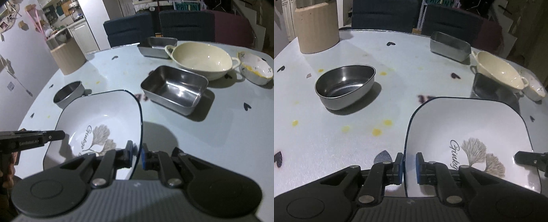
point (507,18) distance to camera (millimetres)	1536
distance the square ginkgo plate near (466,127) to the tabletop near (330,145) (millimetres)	210
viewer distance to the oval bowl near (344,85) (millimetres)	286
